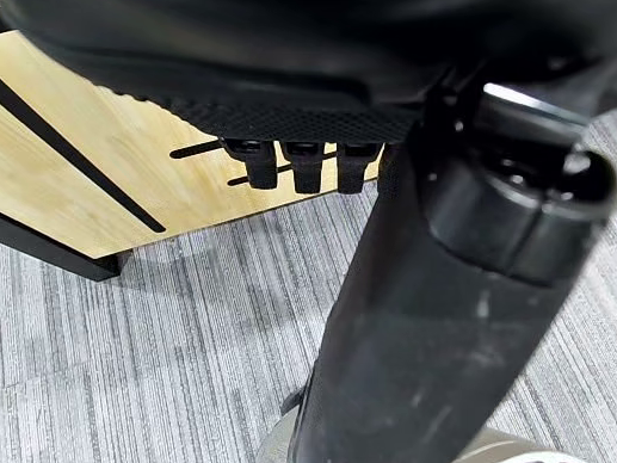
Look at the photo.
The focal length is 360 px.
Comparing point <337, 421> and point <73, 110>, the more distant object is point <73, 110>.
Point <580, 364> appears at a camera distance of 597 millimetres.
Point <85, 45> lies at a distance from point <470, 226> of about 57 millimetres.
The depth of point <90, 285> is 697 millimetres.
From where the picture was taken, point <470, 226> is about 46 millimetres away.
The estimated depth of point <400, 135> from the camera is 76 millimetres.
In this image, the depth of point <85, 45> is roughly 52 millimetres.
